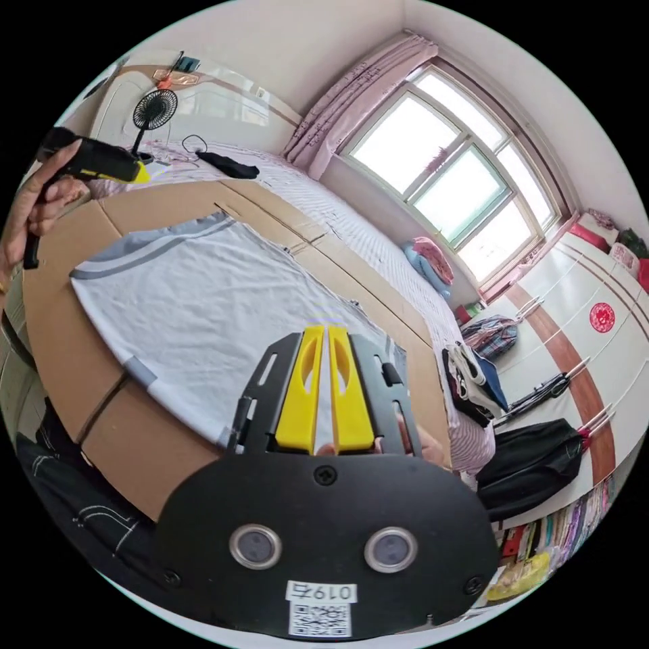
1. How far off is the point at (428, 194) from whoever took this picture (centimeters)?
234.1 cm
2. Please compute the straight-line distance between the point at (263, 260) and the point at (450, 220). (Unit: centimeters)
343.5 cm
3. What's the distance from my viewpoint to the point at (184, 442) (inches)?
7.6 in
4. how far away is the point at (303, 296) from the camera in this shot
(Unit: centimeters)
50.8 cm
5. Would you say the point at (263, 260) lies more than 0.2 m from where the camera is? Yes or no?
yes
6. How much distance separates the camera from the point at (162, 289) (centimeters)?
28.0 cm
